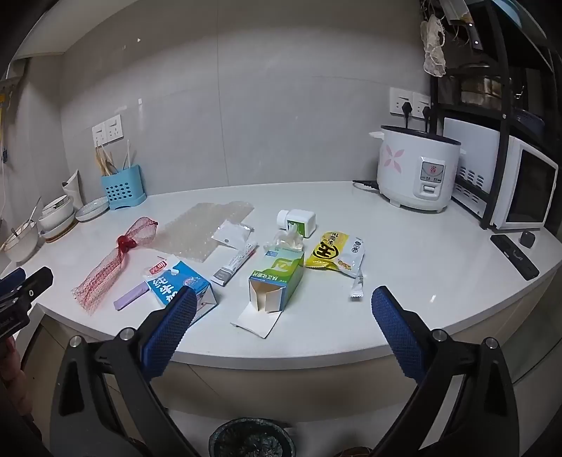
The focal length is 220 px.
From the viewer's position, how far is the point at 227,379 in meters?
0.29

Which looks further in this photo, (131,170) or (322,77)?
(131,170)

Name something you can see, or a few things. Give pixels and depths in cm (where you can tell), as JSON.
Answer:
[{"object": "open green box", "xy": [277, 281], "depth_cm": 24.5}, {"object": "bin", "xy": [251, 437]}, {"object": "blue milk carton", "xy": [177, 281]}, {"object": "black remote", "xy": [514, 256]}, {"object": "microwave", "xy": [523, 190]}, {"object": "purple wrapper", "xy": [131, 297], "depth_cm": 27.2}]

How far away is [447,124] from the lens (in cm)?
49.8

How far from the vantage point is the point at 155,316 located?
0.232 feet

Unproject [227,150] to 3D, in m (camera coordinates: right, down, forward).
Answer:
(-0.182, -0.241, 0.618)

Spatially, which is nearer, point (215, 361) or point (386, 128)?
point (215, 361)

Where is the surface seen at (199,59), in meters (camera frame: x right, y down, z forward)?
(-0.259, -0.506, 0.461)

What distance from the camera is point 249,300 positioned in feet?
0.92

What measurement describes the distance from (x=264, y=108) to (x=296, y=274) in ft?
1.65

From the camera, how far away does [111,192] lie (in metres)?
0.57

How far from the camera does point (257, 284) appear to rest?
0.812ft

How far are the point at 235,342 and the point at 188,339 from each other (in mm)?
61

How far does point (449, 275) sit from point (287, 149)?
0.54 metres

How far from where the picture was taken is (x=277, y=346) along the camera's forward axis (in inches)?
8.66

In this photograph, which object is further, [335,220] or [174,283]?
[335,220]

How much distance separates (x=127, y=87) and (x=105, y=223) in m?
0.47

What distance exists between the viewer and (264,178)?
668 millimetres
